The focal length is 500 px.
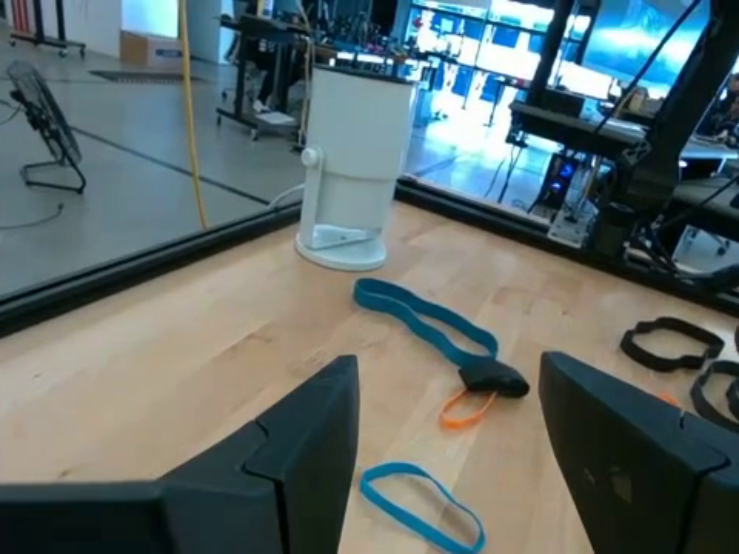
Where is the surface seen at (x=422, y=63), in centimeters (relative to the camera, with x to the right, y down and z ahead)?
(41.2, -164.0, 382.2)

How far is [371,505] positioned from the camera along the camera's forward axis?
275 millimetres

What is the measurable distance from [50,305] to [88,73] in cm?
557.5

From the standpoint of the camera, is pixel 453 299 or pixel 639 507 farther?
pixel 453 299

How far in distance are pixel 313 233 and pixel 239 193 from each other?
253.7cm

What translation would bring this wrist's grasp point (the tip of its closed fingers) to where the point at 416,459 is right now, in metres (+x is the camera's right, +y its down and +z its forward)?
(0.013, 0.095, 0.203)

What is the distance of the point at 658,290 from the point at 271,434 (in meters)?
0.733

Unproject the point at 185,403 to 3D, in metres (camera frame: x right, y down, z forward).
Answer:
(-0.115, 0.080, 0.320)

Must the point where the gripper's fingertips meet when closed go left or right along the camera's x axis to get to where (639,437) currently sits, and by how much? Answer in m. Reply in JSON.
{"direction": "right", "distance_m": 0.020}

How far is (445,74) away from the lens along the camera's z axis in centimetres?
379.7

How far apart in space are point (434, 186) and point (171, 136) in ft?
11.610

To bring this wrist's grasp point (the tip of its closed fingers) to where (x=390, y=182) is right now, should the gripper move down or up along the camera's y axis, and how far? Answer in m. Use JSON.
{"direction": "up", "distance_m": 0.118}

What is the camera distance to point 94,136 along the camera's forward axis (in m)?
3.505

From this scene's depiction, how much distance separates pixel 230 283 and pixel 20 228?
2.197 meters

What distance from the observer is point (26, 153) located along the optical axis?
2.988m

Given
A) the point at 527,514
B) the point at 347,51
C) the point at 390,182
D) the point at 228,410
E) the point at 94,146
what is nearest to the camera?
the point at 527,514

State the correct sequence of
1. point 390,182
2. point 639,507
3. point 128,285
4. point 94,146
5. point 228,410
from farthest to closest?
point 94,146 → point 390,182 → point 128,285 → point 228,410 → point 639,507

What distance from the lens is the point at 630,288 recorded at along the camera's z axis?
25.80 inches

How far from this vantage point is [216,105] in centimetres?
444.4

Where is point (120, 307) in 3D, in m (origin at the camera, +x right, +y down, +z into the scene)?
(-0.194, 0.024, 0.402)

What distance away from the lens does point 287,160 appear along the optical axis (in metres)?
3.736

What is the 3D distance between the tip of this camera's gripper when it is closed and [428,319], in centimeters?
36.4

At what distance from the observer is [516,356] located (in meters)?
0.443

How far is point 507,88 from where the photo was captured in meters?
3.684

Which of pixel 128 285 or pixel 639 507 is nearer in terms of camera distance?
pixel 639 507

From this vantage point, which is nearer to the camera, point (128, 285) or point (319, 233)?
point (128, 285)

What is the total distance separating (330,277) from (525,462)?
0.267 meters
